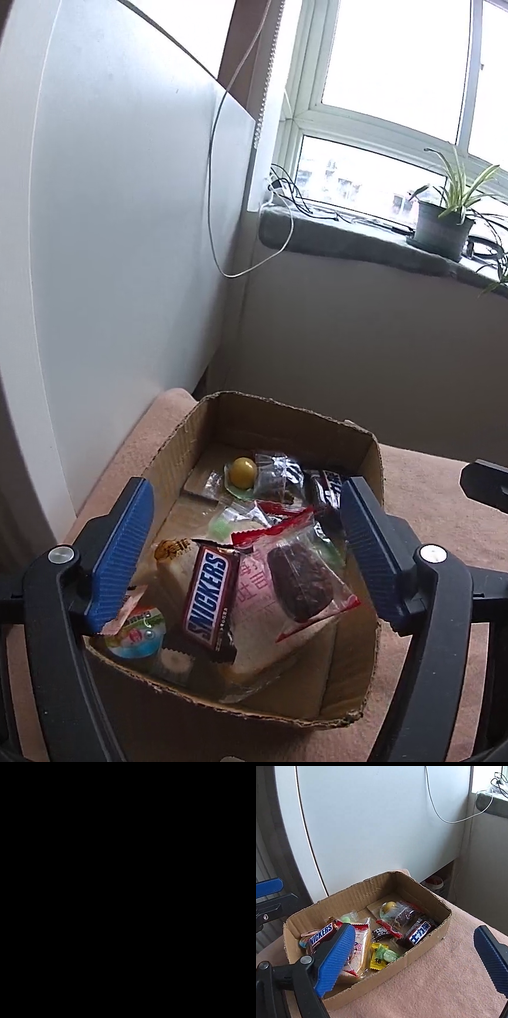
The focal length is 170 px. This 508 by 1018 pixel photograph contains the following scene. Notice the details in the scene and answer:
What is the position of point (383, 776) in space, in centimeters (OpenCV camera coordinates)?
(-0.8, -25.4, 30.5)

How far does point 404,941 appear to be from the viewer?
261 millimetres

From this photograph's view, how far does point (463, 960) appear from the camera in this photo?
238 mm

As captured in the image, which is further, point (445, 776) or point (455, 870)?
point (455, 870)

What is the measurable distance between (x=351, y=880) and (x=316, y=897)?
0.097 metres

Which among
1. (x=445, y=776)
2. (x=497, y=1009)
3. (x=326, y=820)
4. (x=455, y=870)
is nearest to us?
(x=497, y=1009)

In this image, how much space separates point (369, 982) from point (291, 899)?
0.139 m

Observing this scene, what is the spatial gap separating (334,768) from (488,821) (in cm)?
59.2

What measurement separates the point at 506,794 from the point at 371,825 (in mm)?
734

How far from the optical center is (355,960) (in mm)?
223

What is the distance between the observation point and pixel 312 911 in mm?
295

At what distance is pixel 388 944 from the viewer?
283 mm

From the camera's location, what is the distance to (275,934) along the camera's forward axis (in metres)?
0.457

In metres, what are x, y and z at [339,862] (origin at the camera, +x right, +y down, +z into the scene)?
(-0.097, -0.064, 0.357)

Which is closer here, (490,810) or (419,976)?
(419,976)

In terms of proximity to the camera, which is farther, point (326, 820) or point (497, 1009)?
point (326, 820)

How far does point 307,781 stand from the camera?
0.223m

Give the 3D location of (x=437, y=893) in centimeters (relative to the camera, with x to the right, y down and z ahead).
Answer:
(28.2, 0.8, 82.0)

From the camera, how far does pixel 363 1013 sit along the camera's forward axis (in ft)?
0.643

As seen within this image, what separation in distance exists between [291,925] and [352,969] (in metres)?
0.150

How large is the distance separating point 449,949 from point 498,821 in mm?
545

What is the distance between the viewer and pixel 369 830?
1.199ft

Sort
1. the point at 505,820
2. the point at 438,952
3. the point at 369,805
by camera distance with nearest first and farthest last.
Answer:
the point at 438,952, the point at 369,805, the point at 505,820
